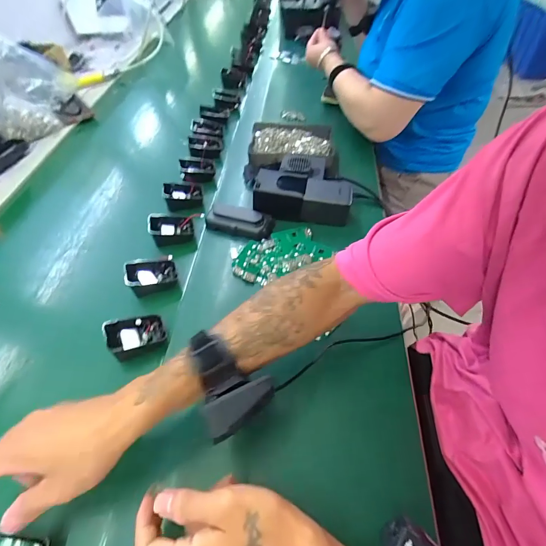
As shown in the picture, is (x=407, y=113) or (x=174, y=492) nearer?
(x=174, y=492)

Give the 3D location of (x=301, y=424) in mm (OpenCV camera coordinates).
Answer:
(34, 176, 389)

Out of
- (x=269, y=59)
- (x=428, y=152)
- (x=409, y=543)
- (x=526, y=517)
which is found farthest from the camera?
(x=269, y=59)

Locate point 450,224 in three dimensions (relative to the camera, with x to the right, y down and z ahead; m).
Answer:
(0.142, -0.039, 0.268)

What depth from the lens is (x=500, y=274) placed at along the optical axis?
0.880 feet

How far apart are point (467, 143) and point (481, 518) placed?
2.344ft

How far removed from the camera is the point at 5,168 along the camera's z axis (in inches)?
27.74

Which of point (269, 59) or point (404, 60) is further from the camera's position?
point (269, 59)

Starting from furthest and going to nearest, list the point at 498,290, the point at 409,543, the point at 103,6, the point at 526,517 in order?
1. the point at 103,6
2. the point at 526,517
3. the point at 498,290
4. the point at 409,543

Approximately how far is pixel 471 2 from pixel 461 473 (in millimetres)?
680

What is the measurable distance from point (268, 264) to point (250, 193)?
0.196 m

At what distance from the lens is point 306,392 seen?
1.303 ft

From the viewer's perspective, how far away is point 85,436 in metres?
0.265

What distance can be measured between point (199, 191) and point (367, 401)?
0.449 metres

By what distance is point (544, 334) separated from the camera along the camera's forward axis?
0.846 feet

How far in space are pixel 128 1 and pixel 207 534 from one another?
1.397m

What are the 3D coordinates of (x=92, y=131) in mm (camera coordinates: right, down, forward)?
(-465, -362, 858)

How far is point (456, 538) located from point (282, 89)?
893 millimetres

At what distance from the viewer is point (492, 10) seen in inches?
20.97

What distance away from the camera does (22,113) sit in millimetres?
758

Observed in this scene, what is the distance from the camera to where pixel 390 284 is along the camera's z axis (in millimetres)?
304

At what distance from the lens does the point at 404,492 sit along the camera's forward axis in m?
0.362

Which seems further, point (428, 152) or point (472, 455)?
point (428, 152)
